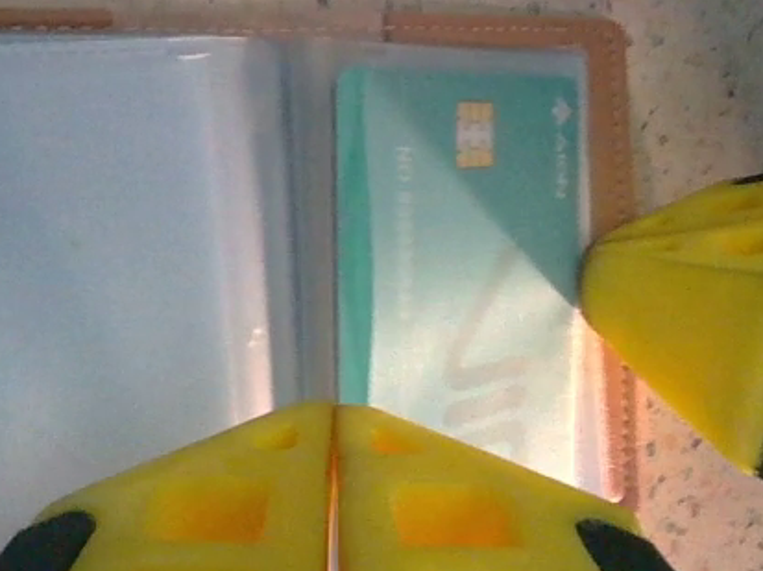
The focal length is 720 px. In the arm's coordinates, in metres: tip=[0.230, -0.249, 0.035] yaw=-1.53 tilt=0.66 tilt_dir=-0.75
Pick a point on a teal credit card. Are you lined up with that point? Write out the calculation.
Teal credit card: at (460, 191)
Spot straight below the gripper: (284, 409)
Offset right in the image ≈ 0.030 m
Offset up in the image ≈ 0.032 m
Image right, in the arm's axes = (cos(yaw), sin(yaw)) = (cos(-1.53), sin(-1.53)) = (0.041, -0.999)
Image up, in the arm's axes = (-sin(yaw), cos(yaw)) = (0.999, 0.041)
Move = offset right × image right + offset up × image up = 0.030 × (0.041, -0.999) + 0.032 × (0.999, 0.041) = (0.033, -0.029) m
New position = tip + move = (0.230, -0.249) + (0.033, -0.029) = (0.263, -0.278) m
Length of the move = √(0.033² + (-0.029)²) = 0.044 m
Lined up (within 0.02 m)? 0.044 ≥ 0.02, so no
